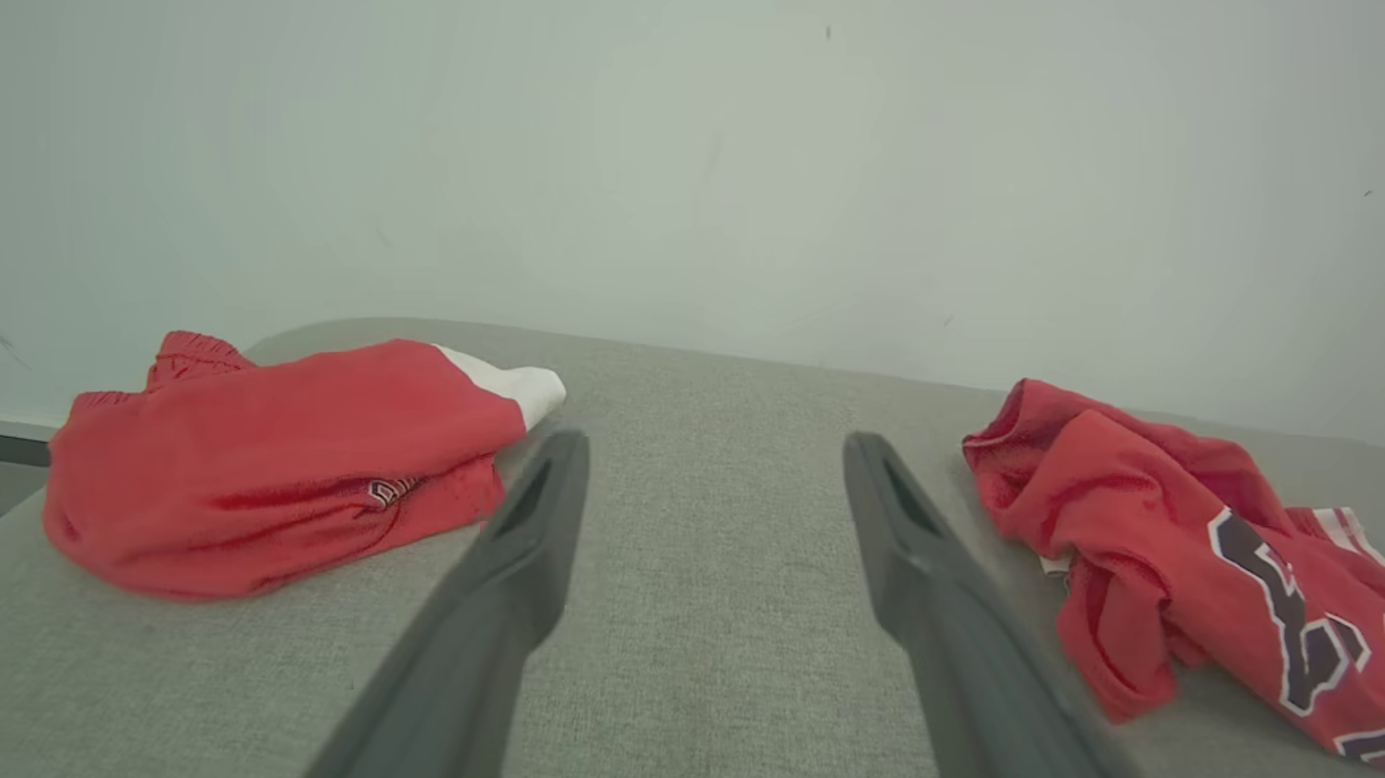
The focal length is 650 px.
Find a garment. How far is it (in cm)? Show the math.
Pixel: (243, 475)
Edge pixels: (51, 459), (498, 477)
Size in the image = sqrt((498 - 51)^2 + (477 - 459)^2) = 447 px
True size ≈ 19.0 cm
Distance = focal length * true size / size in the image = 650 * 19.0 / 447 = 27.6 cm
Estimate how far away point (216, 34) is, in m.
0.56
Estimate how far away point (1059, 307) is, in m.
0.67
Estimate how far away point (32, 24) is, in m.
0.56
